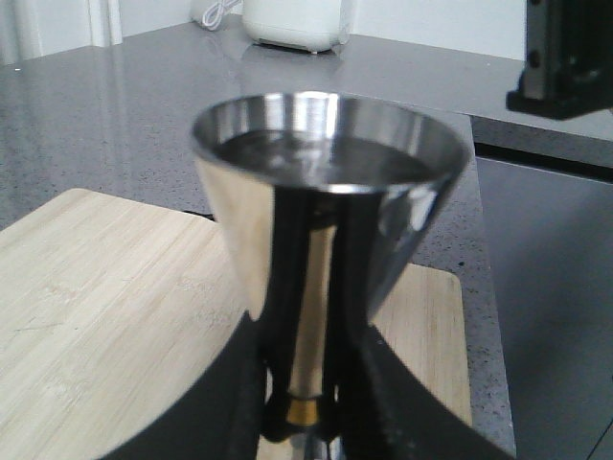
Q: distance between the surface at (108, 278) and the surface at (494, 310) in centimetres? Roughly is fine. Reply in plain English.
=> About 24 cm apart.
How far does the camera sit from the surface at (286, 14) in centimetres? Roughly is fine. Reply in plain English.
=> 90 cm from the camera.
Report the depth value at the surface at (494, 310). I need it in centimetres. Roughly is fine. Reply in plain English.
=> The surface at (494, 310) sits about 31 cm away.
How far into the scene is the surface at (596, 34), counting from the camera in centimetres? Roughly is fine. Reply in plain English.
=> Close to 11 cm.
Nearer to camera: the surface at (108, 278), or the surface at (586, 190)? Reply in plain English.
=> The surface at (108, 278) is nearer the lens.
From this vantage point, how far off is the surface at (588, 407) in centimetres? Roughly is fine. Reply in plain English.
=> Roughly 82 cm from the viewpoint.
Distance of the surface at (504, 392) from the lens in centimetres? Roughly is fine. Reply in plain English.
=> Roughly 25 cm from the viewpoint.
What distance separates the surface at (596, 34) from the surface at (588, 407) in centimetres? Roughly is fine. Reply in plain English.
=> I'd say 90 cm.
